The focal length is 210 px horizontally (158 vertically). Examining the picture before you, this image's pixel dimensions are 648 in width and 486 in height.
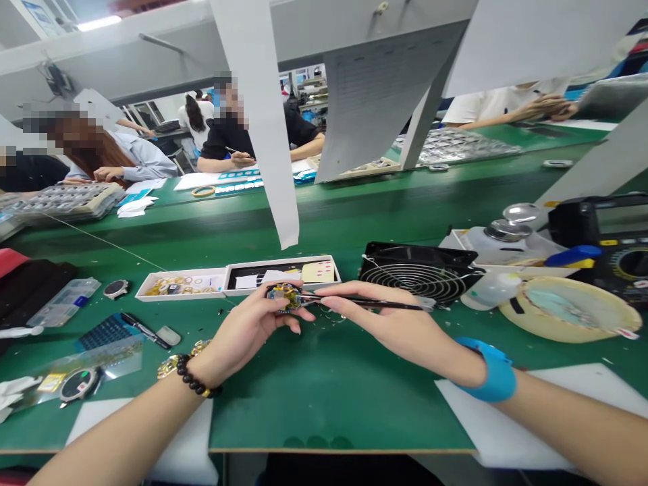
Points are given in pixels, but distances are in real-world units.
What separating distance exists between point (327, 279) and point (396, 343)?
170mm

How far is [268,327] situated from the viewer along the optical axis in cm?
26.3

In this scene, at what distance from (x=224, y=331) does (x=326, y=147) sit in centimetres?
41.3

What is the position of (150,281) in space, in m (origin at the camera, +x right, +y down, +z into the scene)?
(-0.358, 0.107, 0.364)

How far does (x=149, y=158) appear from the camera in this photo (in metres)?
0.840

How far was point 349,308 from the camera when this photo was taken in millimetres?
226

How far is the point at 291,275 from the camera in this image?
0.398m

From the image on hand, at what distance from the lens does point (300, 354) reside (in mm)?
289

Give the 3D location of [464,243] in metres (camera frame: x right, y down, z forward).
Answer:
(0.205, 0.002, 0.393)

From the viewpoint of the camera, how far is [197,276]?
1.277ft

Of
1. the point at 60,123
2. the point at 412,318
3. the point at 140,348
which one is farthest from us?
the point at 60,123

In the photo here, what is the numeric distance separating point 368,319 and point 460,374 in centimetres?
9.0

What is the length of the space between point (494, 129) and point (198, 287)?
4.437ft

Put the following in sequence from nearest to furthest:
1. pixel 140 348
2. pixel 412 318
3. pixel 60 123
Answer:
pixel 412 318 < pixel 140 348 < pixel 60 123

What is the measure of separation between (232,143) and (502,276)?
1.052 meters

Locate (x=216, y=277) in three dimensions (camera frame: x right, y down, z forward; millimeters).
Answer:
(-221, 95, 394)

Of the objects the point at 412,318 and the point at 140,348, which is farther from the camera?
the point at 140,348

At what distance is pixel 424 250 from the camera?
0.309m

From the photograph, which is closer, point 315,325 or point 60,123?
point 315,325

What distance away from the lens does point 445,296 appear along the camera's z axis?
32.9cm

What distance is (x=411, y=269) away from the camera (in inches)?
11.67

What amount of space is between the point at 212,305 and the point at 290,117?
37.52 inches
